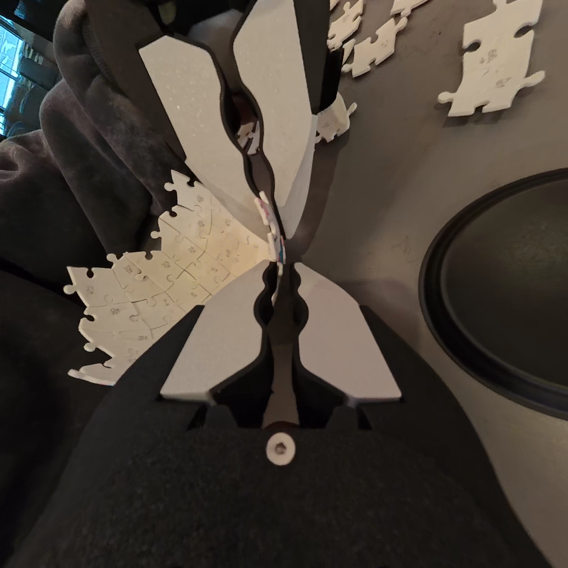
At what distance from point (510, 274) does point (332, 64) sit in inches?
4.68

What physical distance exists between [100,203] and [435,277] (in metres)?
0.337

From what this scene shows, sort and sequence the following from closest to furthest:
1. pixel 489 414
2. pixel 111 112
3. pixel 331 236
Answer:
1. pixel 489 414
2. pixel 331 236
3. pixel 111 112

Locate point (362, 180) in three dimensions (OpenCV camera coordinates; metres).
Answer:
(0.048, -0.064, 0.147)

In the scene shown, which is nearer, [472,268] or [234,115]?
[472,268]

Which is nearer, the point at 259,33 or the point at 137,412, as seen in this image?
the point at 137,412

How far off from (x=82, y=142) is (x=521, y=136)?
353 millimetres

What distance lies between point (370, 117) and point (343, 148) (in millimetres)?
23

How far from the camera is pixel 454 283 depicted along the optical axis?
0.097m

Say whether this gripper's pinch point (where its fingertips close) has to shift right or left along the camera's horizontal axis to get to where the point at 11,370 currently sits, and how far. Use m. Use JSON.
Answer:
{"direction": "left", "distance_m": 0.307}

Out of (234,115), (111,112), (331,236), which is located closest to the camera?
(234,115)

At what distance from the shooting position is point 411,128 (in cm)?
13.5

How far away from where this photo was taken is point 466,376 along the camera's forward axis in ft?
0.321

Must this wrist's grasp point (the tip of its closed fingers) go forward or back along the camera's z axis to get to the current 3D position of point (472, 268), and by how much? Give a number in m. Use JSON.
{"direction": "back", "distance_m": 0.049}

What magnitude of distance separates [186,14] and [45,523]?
160 millimetres

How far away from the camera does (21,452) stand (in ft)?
0.830

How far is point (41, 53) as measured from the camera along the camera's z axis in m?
3.011

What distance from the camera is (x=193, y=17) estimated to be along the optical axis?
98mm

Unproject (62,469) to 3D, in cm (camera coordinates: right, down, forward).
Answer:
(-25.6, 21.4, 27.6)

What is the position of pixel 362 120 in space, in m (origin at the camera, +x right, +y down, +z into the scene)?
(0.052, -0.107, 0.157)

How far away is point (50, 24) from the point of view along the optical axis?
2.461ft

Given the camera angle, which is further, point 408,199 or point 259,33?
point 408,199

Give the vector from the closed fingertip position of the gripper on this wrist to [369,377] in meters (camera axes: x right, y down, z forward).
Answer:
(0.025, 0.037, -0.075)

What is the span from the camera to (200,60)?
3.71 inches

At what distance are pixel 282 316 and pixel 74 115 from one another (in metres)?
0.284

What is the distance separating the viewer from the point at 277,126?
0.102 meters

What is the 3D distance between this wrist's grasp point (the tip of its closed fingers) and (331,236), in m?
0.038
